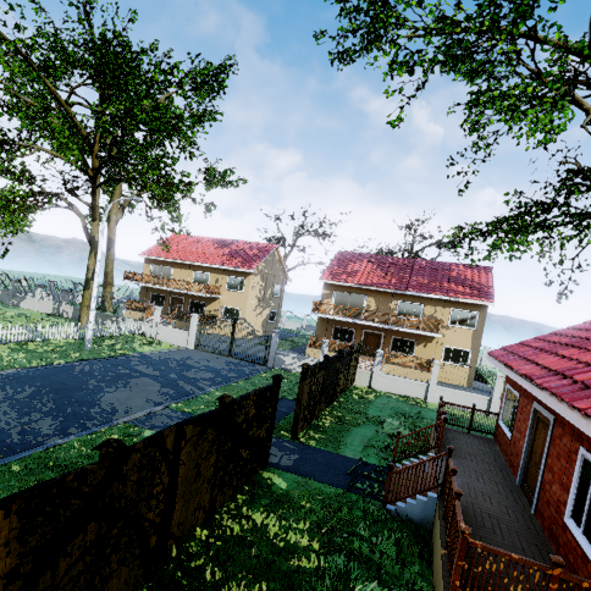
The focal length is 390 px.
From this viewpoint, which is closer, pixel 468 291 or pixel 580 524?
pixel 580 524

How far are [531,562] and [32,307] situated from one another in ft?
126

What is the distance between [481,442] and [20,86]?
6081 cm

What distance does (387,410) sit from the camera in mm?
18830

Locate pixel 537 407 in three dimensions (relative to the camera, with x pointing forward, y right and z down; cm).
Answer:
(1011, 595, 281)

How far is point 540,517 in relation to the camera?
337 inches

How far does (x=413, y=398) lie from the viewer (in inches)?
904

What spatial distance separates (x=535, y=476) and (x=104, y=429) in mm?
11578

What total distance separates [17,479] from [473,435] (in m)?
14.1

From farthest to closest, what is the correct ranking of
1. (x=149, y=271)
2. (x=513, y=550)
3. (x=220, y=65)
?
(x=149, y=271)
(x=220, y=65)
(x=513, y=550)

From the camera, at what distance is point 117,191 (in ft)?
132

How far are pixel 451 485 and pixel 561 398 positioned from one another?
2569 millimetres

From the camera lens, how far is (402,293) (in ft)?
109

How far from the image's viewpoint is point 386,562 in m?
7.29

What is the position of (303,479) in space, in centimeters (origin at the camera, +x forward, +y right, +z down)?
(1013, 19, 490)

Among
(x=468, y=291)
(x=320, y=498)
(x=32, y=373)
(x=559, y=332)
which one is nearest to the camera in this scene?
(x=320, y=498)

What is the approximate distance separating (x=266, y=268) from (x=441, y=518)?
113 feet

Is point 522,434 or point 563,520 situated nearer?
point 563,520

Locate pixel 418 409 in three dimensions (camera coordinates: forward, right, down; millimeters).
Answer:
(20273, 6186, 5907)

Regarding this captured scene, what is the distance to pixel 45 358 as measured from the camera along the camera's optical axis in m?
17.6

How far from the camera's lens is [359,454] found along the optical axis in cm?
1254

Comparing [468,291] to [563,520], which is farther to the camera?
[468,291]

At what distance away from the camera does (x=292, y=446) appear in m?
12.3
